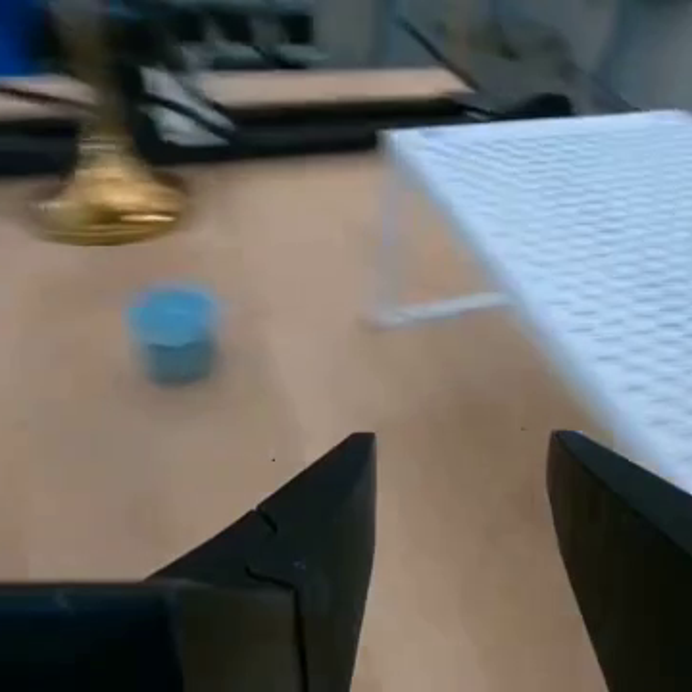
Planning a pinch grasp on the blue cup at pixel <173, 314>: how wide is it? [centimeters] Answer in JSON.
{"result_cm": 4.5}
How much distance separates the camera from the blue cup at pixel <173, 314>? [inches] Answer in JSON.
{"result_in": 14.1}
